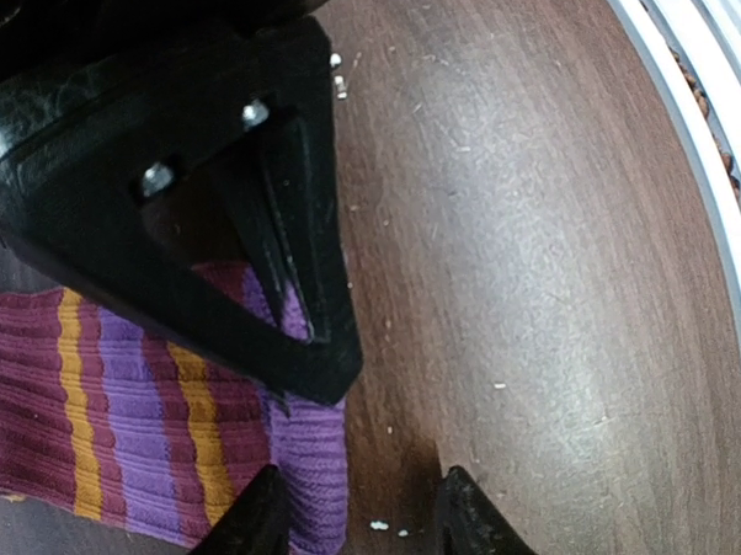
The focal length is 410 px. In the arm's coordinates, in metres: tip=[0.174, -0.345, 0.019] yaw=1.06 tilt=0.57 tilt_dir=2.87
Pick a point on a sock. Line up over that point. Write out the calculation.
Sock: pixel (85, 414)
Spot straight below the gripper: (368, 471)
Error right in the image ≈ -0.091 m
Error up in the image ≈ 0.009 m
Image right, in the arm's axes = (cos(yaw), sin(yaw)) = (cos(1.06), sin(1.06)) = (0.489, 0.872)
Image up, in the arm's axes = (-sin(yaw), cos(yaw)) = (-0.872, 0.489)
Move = error right × image right + error up × image up = -0.091 × (0.489, 0.872) + 0.009 × (-0.872, 0.489) = (-0.052, -0.075) m
New position = tip + move = (0.174, -0.345) + (-0.052, -0.075) = (0.122, -0.420) m
Distance to move = √((-0.052)² + (-0.075)²) = 0.091 m
Already lined up (within 0.02 m)? 0.091 ≥ 0.02, so no
